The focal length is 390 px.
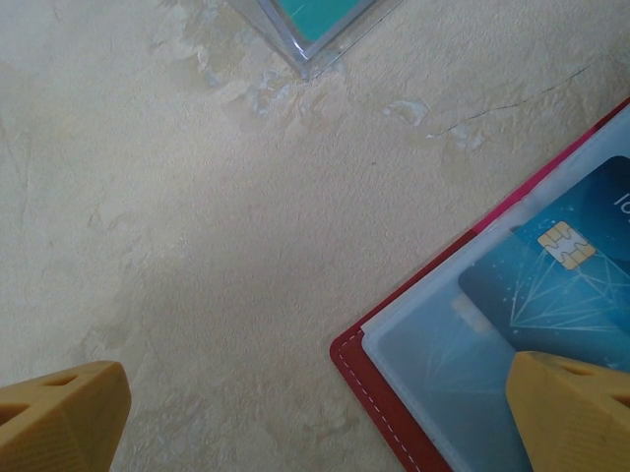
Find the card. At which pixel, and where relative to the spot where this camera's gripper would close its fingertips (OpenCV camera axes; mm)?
(581, 265), offset (67, -26, 2)

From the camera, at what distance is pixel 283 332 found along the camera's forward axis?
13.0 centimetres

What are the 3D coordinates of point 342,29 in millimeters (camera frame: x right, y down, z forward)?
(12, -79, 147)

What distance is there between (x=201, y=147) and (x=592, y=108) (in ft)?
0.461

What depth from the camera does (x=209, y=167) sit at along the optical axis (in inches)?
6.29

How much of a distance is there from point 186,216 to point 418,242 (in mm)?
93

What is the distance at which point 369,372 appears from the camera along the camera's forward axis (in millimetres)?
116

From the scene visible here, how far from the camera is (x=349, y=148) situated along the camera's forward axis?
0.139m

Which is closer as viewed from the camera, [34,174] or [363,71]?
[363,71]

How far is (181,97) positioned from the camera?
17.7 centimetres

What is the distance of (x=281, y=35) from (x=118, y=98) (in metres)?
0.091

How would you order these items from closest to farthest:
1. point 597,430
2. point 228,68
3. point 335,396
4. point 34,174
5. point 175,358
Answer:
point 597,430, point 335,396, point 175,358, point 228,68, point 34,174

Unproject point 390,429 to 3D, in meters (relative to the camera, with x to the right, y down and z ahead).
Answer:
(0.023, 0.057, 0.110)

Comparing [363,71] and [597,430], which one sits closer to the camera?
[597,430]

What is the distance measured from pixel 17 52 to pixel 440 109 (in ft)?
0.868

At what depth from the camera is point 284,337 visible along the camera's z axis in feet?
0.424

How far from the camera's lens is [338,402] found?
118 mm

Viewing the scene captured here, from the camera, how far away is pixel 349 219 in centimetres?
13.2
